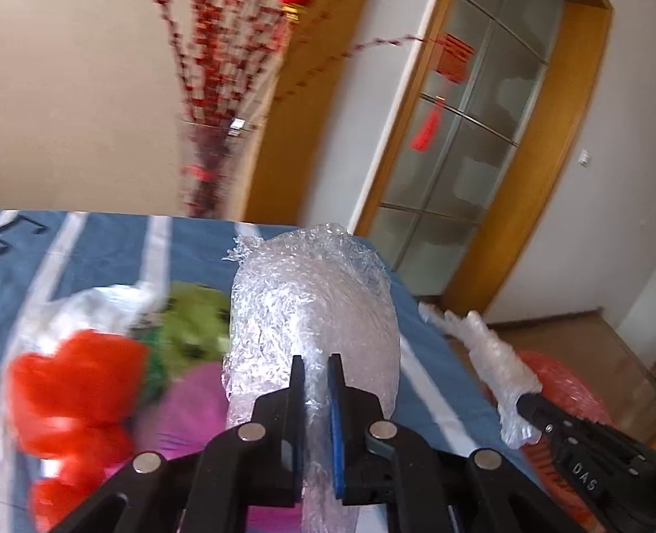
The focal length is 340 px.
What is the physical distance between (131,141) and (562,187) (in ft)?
5.99

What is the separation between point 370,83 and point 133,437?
3.015 ft

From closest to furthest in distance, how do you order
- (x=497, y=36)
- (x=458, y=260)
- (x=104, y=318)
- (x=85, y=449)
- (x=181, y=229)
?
(x=85, y=449)
(x=104, y=318)
(x=181, y=229)
(x=497, y=36)
(x=458, y=260)

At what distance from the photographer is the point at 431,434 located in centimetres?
27.6

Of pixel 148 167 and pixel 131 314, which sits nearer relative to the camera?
pixel 131 314

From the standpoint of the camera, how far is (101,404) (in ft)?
0.55

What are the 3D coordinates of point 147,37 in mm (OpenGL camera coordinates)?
(-397, 523, -553)

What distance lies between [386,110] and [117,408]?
36.88 inches

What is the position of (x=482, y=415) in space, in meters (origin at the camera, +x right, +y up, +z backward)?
(0.170, -0.159, -0.316)

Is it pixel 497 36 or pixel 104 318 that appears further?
pixel 497 36

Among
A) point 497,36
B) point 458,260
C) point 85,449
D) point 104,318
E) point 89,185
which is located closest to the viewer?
point 85,449

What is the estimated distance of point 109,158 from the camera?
679mm

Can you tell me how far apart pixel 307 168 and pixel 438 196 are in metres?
0.86

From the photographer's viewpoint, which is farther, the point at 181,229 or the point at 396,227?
the point at 396,227

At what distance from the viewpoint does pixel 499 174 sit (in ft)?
5.22

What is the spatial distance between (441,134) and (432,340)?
1198mm

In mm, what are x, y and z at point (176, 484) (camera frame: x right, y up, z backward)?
(-33, -48, -59)

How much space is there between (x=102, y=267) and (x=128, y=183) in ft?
1.74

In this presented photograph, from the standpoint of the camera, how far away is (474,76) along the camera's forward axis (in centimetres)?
120.2

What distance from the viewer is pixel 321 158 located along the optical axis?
0.91 m

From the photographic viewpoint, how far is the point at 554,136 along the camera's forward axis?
128.2 centimetres

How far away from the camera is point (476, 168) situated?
1.51m

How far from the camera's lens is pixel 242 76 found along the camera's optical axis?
435 millimetres
